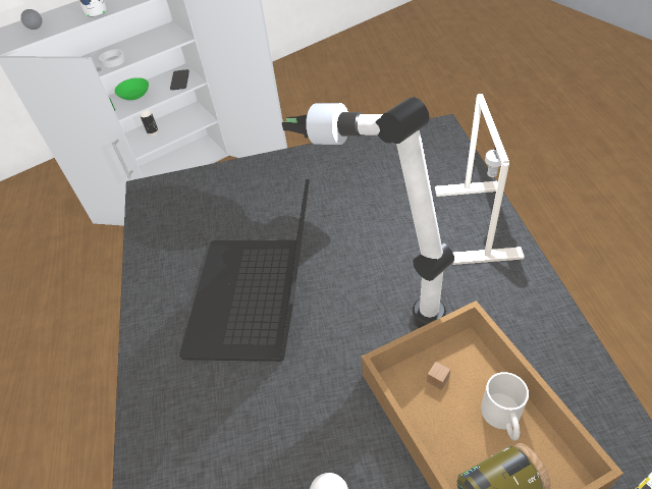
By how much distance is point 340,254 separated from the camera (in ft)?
4.299

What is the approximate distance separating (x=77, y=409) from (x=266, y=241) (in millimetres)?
998

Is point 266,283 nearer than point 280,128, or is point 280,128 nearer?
point 266,283

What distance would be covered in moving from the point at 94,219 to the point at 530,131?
200.7cm

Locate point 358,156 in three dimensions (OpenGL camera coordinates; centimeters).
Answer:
(9.0, 24.7, -154.3)

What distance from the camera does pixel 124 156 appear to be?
2.062 m

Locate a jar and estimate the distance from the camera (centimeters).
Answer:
(507, 471), 86.5 centimeters

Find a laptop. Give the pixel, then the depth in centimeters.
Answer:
(245,300), 122.9 centimeters

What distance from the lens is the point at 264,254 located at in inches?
51.74

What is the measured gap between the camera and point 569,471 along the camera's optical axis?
939 mm

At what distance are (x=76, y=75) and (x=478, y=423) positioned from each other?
64.04 inches

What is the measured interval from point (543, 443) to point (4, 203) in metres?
2.516

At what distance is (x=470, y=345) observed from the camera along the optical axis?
3.656 feet

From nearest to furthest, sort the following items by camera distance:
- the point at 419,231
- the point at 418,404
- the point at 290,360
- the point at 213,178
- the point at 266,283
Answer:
the point at 419,231, the point at 418,404, the point at 290,360, the point at 266,283, the point at 213,178

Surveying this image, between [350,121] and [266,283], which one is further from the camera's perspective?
[266,283]

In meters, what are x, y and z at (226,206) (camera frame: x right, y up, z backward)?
(-0.262, 0.101, -1.455)

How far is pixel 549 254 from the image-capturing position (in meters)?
2.081

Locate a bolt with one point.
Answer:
[493, 162]

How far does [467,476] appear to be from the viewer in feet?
2.872

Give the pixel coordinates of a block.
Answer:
[438,375]

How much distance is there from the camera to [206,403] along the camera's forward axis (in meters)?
1.084
